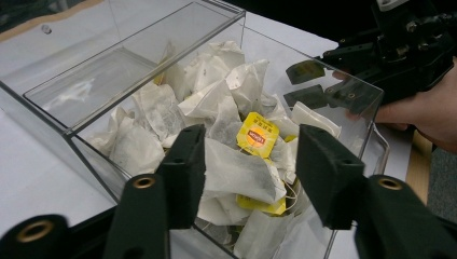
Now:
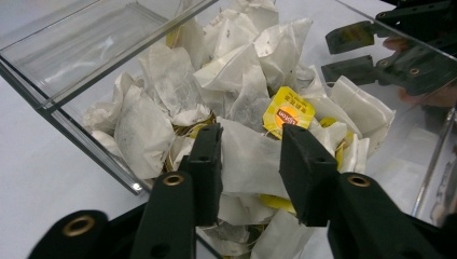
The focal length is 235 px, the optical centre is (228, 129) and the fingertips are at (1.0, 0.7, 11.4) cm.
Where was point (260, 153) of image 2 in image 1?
[234, 163]
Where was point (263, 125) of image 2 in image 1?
[237, 144]
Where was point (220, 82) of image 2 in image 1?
[200, 110]
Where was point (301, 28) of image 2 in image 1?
[261, 66]
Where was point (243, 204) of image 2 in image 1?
[223, 207]
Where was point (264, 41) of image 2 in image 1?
[234, 77]
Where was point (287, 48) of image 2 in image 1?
[251, 81]
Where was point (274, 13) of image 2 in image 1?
[240, 55]
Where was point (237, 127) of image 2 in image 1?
[215, 143]
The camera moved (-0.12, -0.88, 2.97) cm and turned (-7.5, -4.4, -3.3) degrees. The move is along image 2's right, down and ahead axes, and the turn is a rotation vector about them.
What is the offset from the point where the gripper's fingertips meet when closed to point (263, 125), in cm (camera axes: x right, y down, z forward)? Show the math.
In image 1: (237, 144)
Lens distortion: small
With the camera's turn undone = (237, 144) rotated by (7.5, 4.4, 3.3) degrees = (255, 114)
Parallax in y = 114 - 125 = -11 px
Pixels from centre = 114 - 129 = -15 px
Depth = (focal length * move down - pixels from centre * move ahead) / parallax = (235 * (-0.88) - (-15) * 2.97) / (-11) = (-206.8 - (-44.55)) / (-11) = -162.25 / (-11) = 14.8 cm
Right of the camera = (x - centre x) * depth / focal length = (263 - 228) * 14.8 / 235 = 2.2 cm
Down from the camera = (y - centre y) * depth / focal length = (125 - 129) * 14.8 / 235 = -0.3 cm
Offset = (right, down, depth) - fingertips = (2.2, -0.3, 14.8) - (1.0, 0.7, 11.4) = (1.2, -1.0, 3.4) cm
Is that point where the fingertips would close? no
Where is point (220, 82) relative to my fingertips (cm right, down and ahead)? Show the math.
In image 1: (200, 110)
Lens distortion: small
With the camera's turn undone = (200, 110) rotated by (7.5, 4.4, 3.3) degrees = (220, 78)
Parallax in y = 78 - 82 = -4 px, too small to triangulate
Depth by eye: about 13.3 cm
Right of the camera = (x - centre x) * depth / focal length = (220 - 228) * 13.3 / 235 = -0.5 cm
Down from the camera = (y - centre y) * depth / focal length = (82 - 129) * 13.3 / 235 = -2.7 cm
Offset = (right, down, depth) - fingertips = (-0.5, -2.7, 13.3) - (1.0, 0.7, 11.4) = (-1.5, -3.4, 1.9) cm
Is that point where the fingertips would close? no
